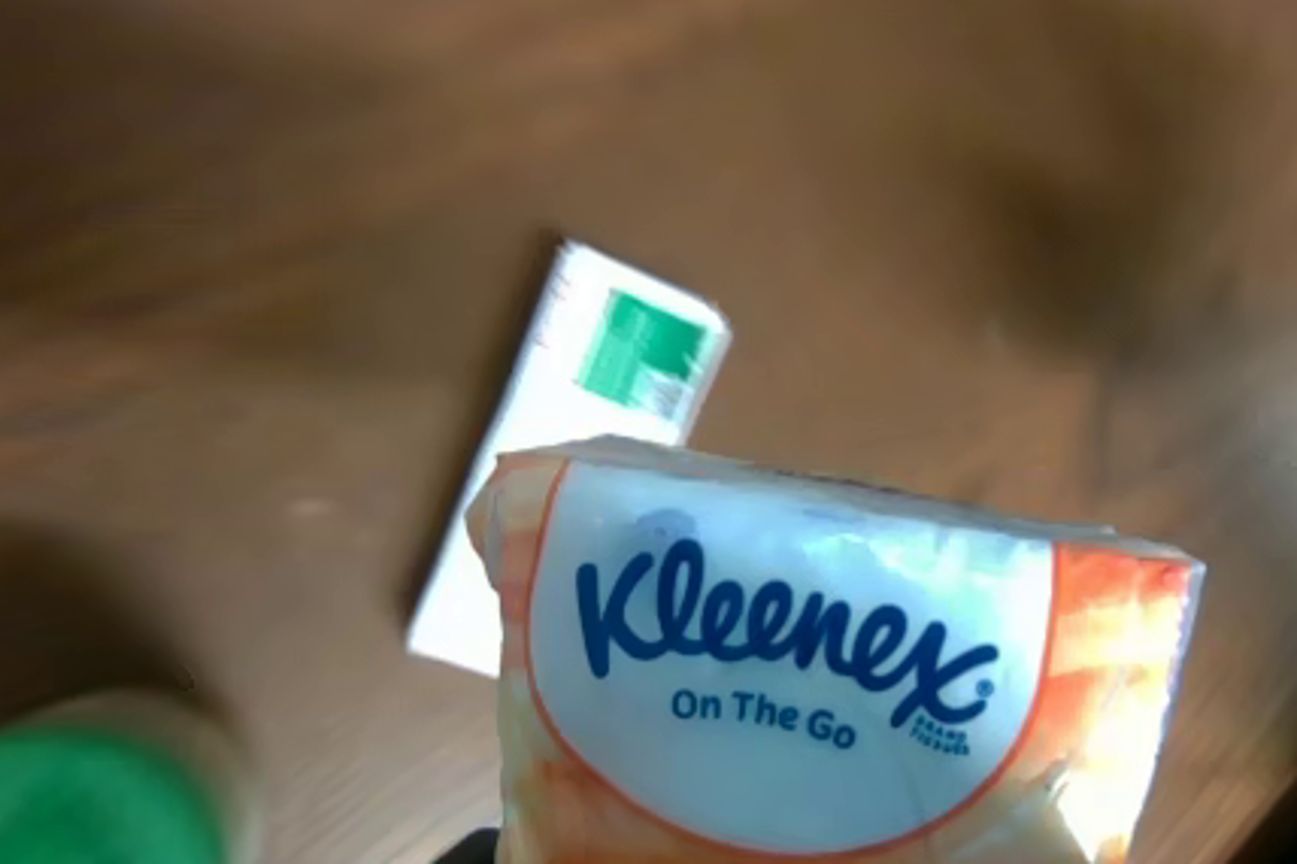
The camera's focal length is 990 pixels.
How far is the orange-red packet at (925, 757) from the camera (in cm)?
7.1
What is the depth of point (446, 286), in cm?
29.6
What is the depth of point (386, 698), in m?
0.285
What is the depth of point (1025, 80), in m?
0.378
